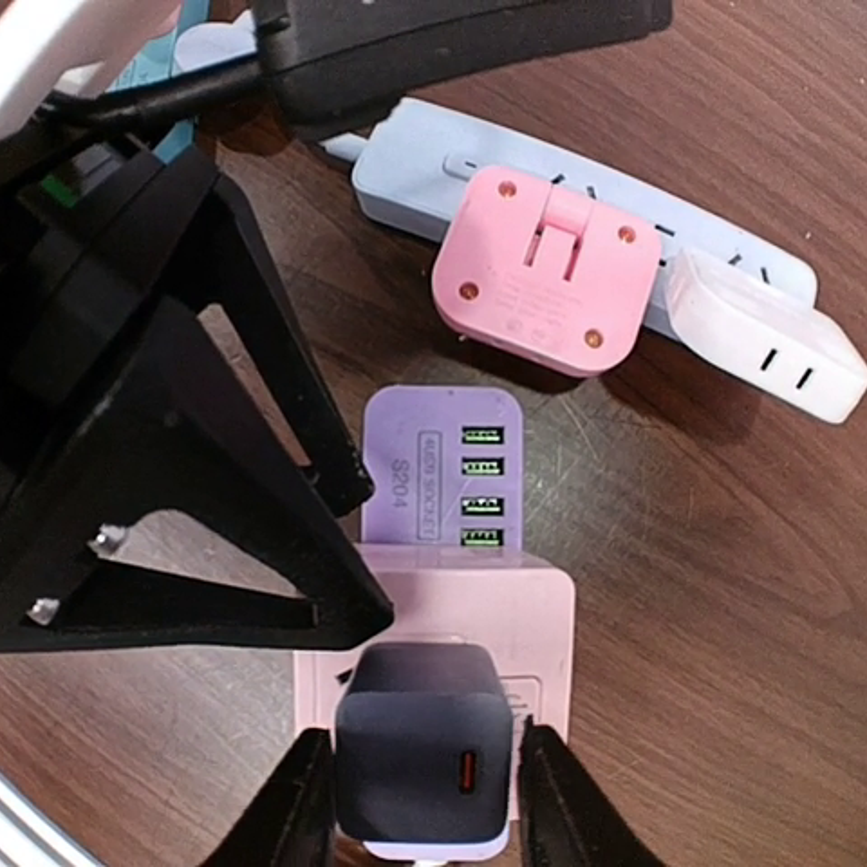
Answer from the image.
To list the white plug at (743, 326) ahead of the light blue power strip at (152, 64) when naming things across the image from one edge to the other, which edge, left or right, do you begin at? Right.
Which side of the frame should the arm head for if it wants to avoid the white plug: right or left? Left.
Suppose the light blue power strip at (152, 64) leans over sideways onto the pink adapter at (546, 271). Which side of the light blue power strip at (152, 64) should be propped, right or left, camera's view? Right.
